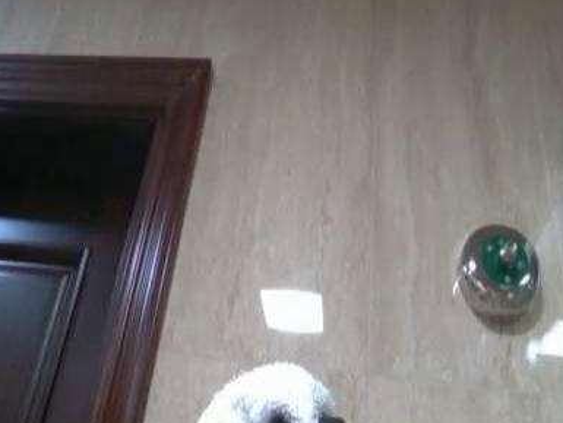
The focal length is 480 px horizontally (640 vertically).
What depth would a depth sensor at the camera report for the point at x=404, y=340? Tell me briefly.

Roughly 0.522m.

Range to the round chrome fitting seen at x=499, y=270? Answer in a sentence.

Its depth is about 0.516m.

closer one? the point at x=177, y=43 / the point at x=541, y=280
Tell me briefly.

The point at x=541, y=280, it seems.

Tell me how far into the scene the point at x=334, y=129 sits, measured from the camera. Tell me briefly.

0.656m from the camera.

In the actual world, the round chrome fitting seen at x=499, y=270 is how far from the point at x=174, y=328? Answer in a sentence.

It comes to 0.371m.

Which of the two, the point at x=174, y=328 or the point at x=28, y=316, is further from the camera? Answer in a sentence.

The farther one is the point at x=28, y=316.

